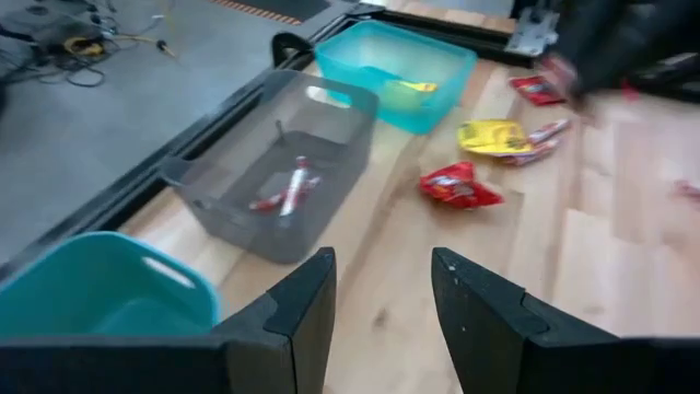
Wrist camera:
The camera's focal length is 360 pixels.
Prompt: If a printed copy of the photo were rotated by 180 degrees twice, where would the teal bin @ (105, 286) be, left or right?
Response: Left

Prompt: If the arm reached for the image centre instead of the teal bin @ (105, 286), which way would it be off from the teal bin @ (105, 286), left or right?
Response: Right

